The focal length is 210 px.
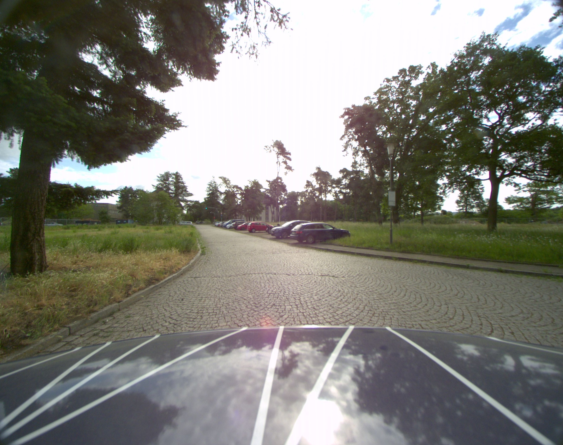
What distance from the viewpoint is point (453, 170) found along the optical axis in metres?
17.0

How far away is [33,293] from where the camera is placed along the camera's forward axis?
384 centimetres

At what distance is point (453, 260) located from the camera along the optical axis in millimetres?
8229

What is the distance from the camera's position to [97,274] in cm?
535

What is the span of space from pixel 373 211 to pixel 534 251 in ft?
83.2

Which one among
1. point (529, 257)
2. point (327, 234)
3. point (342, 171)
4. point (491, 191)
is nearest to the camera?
point (529, 257)

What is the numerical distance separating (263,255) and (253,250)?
6.00 feet

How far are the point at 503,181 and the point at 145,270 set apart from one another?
32.3m

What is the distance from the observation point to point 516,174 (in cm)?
1809

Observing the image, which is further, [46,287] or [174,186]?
[174,186]

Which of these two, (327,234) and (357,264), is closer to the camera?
(357,264)

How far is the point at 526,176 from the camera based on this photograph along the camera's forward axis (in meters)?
17.6

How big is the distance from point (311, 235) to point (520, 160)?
1949 centimetres

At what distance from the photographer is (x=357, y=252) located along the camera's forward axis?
10.6m

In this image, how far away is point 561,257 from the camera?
7.13 metres

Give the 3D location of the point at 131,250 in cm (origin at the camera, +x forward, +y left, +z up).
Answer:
(919, 664, -126)

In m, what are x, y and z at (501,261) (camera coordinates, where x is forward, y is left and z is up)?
(7.55, -8.05, -1.42)

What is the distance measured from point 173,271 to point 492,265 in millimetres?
10939

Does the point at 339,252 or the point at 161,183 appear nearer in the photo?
the point at 339,252

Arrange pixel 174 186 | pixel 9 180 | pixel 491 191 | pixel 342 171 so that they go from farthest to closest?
1. pixel 174 186
2. pixel 342 171
3. pixel 491 191
4. pixel 9 180

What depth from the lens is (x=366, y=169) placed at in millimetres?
30068

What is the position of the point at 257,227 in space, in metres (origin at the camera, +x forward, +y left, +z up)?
(28.21, 3.26, -0.68)

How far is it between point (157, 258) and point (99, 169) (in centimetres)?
434
